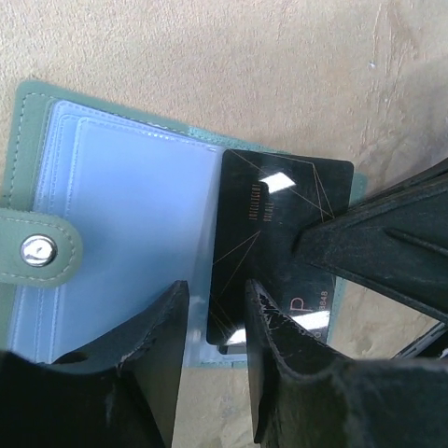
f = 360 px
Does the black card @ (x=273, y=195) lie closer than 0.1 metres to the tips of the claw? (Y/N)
Y

